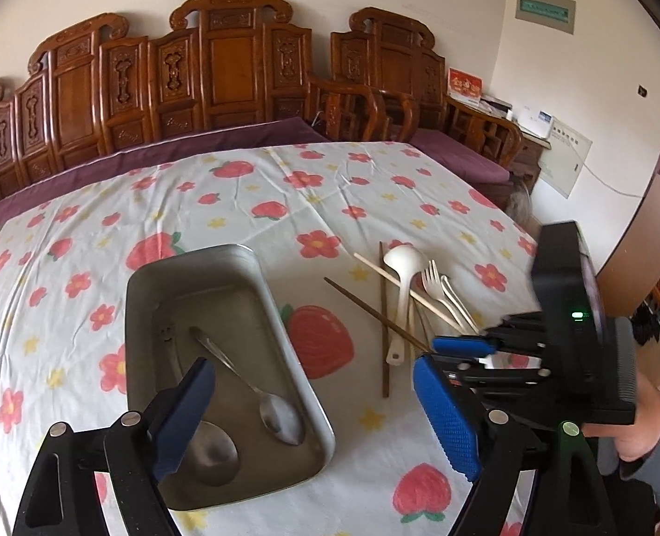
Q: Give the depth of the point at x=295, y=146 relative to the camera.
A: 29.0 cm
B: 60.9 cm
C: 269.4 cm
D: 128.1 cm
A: B
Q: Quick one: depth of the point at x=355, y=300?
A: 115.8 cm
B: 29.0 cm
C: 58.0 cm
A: B
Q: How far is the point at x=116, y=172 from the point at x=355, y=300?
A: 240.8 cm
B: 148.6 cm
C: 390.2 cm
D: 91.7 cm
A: D
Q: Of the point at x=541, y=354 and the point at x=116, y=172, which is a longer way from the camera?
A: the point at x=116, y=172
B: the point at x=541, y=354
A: A
